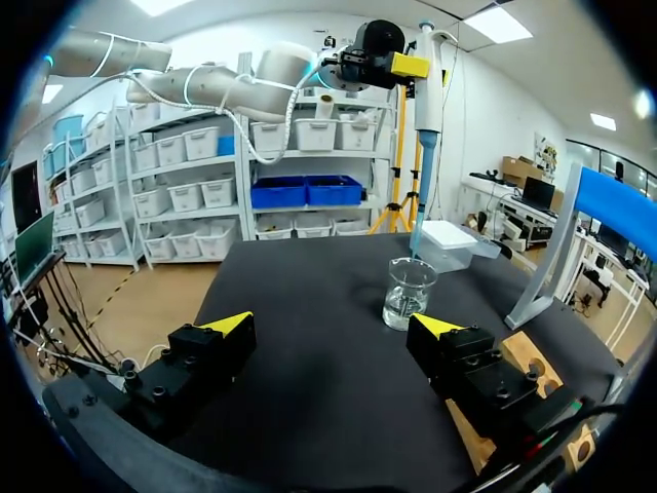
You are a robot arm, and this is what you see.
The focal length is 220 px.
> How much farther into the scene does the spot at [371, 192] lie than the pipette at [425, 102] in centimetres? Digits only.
198.4
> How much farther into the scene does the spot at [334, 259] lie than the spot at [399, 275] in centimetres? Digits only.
18.3
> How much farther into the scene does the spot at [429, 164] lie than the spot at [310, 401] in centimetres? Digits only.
2.8
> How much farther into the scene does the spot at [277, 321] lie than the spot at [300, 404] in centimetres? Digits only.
11.1
